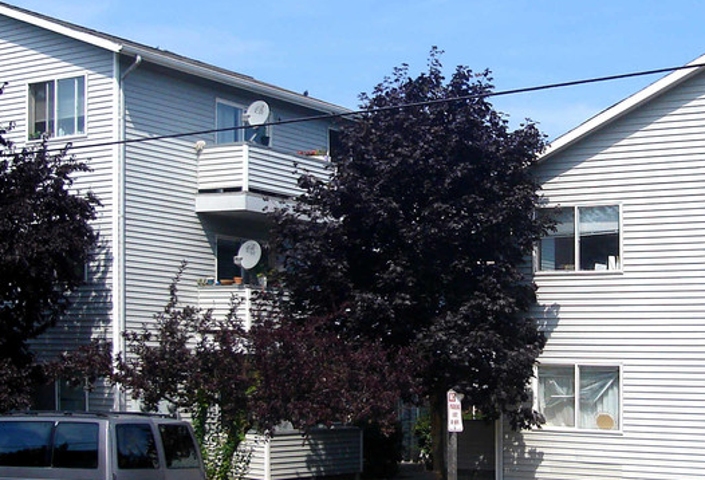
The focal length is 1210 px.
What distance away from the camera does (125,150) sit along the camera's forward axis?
2564 cm

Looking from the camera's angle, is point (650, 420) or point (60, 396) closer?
point (650, 420)

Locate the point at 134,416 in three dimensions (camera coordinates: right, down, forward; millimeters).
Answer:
(-2751, 2249, 15833)

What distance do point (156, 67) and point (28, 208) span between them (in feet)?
15.8

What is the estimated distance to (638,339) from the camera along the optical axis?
2172cm

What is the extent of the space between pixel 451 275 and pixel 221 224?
721 centimetres

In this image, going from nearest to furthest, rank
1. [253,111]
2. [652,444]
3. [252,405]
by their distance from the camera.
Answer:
[252,405] < [652,444] < [253,111]

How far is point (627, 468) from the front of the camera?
21.7 meters

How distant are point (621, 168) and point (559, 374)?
4095mm

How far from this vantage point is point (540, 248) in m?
23.3

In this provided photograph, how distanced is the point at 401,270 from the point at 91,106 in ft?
26.9

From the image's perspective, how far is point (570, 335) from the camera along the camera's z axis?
22591 mm

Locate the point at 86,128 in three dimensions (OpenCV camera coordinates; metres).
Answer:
(-5.51, -2.33, 26.20)

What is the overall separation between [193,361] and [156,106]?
10110 millimetres

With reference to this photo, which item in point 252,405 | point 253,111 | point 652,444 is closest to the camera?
point 252,405

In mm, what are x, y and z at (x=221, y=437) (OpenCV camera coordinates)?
(-2105, 3219, 20045)

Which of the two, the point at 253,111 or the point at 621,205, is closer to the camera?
the point at 621,205

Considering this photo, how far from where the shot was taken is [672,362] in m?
21.3

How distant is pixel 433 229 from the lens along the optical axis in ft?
72.0

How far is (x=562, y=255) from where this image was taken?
23.0 m

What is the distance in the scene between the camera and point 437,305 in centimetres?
2259

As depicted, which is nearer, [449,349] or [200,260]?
[449,349]

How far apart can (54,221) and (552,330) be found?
9614mm
